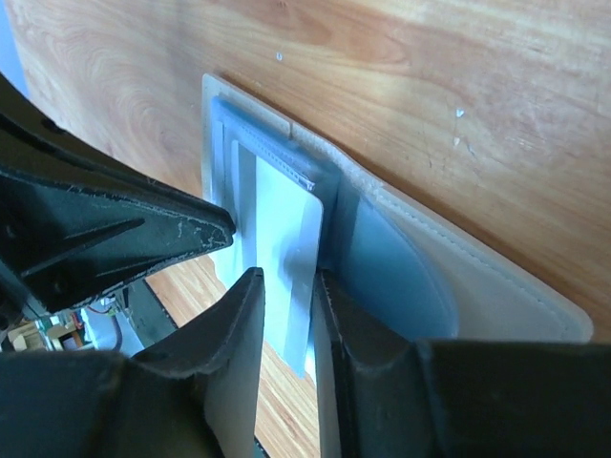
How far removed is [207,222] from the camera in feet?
0.530

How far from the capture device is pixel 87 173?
0.146 m

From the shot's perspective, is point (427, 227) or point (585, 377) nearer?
point (585, 377)

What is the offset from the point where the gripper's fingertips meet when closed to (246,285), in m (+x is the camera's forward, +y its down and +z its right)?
(-0.029, -0.001, -0.004)

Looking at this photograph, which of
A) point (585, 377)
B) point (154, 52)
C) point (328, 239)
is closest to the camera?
point (585, 377)

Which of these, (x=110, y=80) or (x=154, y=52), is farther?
(x=110, y=80)

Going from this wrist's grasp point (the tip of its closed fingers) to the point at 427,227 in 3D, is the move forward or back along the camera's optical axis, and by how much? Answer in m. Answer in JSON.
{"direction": "back", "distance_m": 0.038}

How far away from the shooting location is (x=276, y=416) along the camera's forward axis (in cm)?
24.4

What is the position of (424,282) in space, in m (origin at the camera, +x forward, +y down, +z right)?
(0.116, 0.015, 0.033)

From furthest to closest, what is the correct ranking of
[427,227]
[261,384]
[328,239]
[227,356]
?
[261,384], [328,239], [427,227], [227,356]

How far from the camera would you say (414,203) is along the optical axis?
11.4cm

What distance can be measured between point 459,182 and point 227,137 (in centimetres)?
9.4

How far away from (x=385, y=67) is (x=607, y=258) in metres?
0.067

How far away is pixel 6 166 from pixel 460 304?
0.145 m

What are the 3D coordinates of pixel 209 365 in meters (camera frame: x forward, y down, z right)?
(0.060, 0.020, -0.014)

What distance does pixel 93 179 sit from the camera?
0.145 meters

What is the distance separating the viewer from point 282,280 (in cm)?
16.2

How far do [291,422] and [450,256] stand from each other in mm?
163

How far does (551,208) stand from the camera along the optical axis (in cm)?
8.9

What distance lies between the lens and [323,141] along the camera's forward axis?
133 millimetres

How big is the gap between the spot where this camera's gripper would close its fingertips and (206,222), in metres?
0.035

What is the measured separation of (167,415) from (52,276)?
0.145 meters

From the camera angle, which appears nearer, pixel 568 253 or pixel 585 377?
pixel 585 377

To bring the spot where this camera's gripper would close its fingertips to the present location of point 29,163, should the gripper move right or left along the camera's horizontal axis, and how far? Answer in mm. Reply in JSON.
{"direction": "left", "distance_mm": 81}

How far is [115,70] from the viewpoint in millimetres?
264

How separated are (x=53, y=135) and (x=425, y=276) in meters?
0.142

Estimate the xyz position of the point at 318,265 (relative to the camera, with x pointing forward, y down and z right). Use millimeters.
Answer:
(146, 13, 4)
